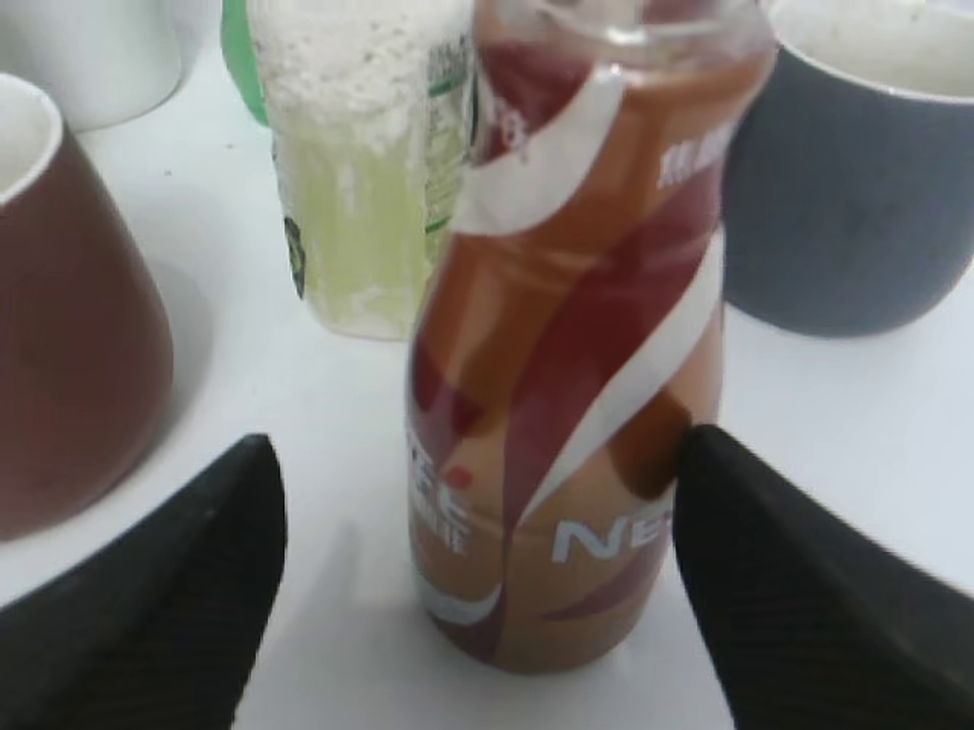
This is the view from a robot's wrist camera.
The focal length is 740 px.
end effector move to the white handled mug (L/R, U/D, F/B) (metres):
0.15 to the left, then 0.05 up, then 0.24 forward
